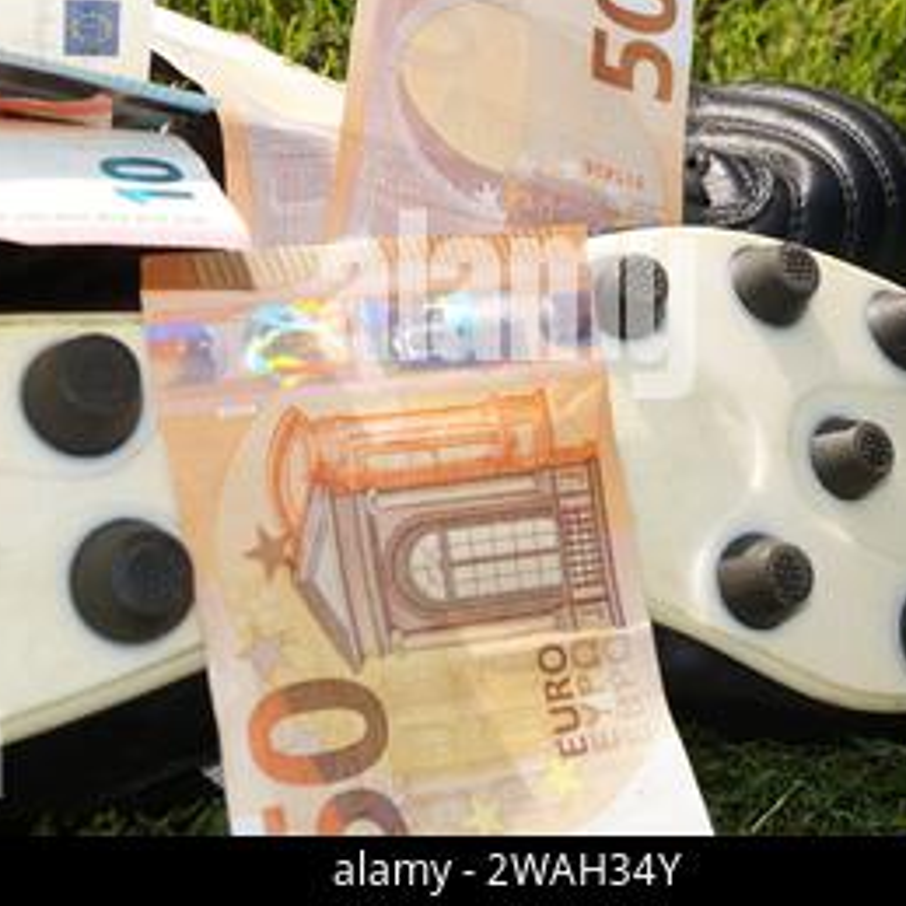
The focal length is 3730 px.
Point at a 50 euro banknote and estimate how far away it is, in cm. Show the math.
Position in the image: (411, 543)
Edges: (299, 250), (522, 830)
Size in the image = sqrt((522 - 299)^2 + (830 - 250)^2) = 621 px
True size ≈ 10.9 cm
Distance from the camera = focal length * true size / size in the image = 3730 * 10.9 / 621 = 65.5 cm
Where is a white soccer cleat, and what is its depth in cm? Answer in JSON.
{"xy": [841, 480], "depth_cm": 67.0}
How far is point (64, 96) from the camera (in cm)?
67.1
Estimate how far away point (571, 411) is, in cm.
66.3
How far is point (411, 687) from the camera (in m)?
0.644
